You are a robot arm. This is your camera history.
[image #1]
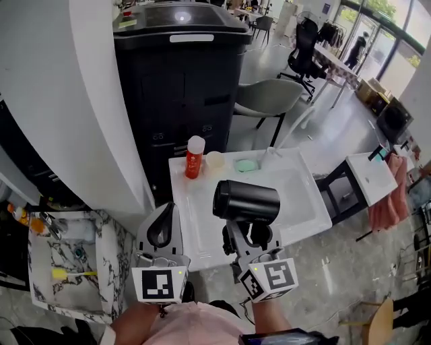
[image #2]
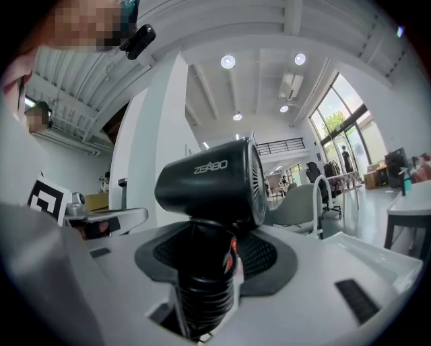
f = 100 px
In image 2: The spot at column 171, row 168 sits 0.1 m from the camera.
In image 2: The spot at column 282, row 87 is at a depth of 3.2 m.
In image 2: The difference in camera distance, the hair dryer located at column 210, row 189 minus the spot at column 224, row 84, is -3.8 m.
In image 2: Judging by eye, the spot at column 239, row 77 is 3.4 m from the camera.
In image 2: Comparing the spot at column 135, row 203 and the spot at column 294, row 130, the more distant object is the spot at column 294, row 130.
